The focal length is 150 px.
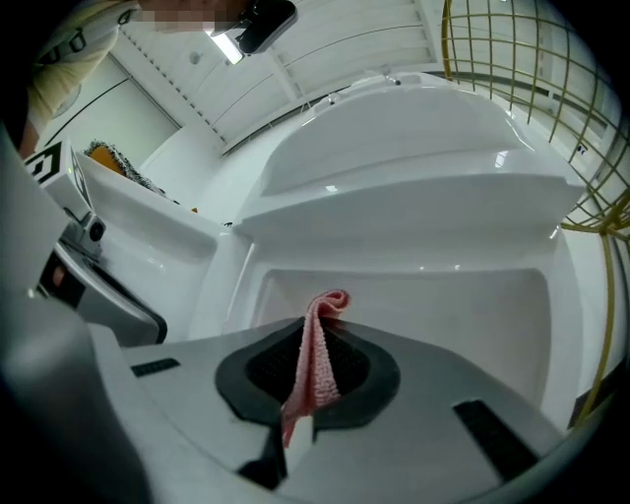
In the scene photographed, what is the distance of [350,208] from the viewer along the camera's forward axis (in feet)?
0.286

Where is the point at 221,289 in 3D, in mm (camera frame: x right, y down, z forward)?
(-92, 41, 132)

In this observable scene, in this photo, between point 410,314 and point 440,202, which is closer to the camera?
point 440,202

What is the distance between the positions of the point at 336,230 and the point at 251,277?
4.12 inches

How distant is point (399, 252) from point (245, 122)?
2.944m

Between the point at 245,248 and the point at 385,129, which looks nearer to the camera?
the point at 385,129

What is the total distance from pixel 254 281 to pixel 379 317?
0.407ft

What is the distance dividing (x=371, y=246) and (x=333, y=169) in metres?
0.059

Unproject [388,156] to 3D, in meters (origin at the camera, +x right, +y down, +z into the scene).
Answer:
(0.041, -0.051, 0.070)

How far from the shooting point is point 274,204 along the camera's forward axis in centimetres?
11.0

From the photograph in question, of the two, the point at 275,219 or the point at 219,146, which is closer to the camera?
the point at 275,219

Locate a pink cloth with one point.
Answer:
[316,353]

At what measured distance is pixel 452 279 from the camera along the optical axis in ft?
0.244

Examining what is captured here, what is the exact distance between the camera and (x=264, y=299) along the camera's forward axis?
144 millimetres

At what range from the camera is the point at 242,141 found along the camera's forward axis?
2187mm

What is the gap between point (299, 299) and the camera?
0.163 metres

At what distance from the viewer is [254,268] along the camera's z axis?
6.16 inches

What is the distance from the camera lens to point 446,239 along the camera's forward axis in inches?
3.02
